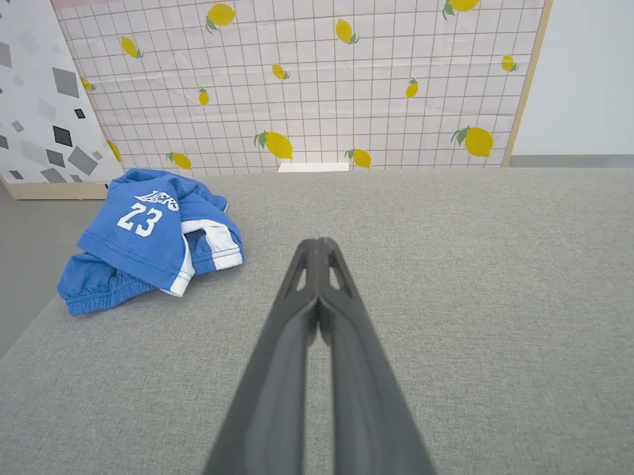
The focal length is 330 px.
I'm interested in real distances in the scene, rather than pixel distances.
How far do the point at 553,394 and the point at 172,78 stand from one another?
103.6cm

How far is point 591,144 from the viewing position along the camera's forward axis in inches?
42.60

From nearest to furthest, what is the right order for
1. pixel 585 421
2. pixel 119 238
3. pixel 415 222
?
pixel 585 421, pixel 119 238, pixel 415 222

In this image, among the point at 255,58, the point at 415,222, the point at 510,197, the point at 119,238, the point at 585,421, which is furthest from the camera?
the point at 255,58

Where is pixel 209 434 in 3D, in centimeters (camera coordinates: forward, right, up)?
(21.5, -7.2, -13.2)

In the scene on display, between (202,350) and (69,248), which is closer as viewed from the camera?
(202,350)

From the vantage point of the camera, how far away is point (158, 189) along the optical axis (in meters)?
0.338

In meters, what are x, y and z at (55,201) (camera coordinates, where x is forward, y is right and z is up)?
(1.213, -1.041, 0.143)

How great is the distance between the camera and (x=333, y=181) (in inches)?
18.28

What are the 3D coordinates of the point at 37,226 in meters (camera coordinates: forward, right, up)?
(1.092, -1.007, 0.038)

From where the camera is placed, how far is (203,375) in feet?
0.799

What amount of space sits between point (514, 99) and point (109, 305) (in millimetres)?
1006

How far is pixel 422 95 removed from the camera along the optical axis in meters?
0.863

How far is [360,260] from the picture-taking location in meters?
0.319

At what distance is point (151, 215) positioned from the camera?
306 millimetres

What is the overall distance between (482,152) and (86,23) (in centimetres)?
116.3

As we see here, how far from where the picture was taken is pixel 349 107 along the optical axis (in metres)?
0.897

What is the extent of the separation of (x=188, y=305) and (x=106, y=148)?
1016 millimetres

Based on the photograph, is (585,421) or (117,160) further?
(117,160)

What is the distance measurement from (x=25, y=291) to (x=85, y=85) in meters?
0.626

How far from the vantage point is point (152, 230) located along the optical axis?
299 millimetres

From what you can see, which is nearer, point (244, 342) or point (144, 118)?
point (244, 342)

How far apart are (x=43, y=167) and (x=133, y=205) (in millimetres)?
1152
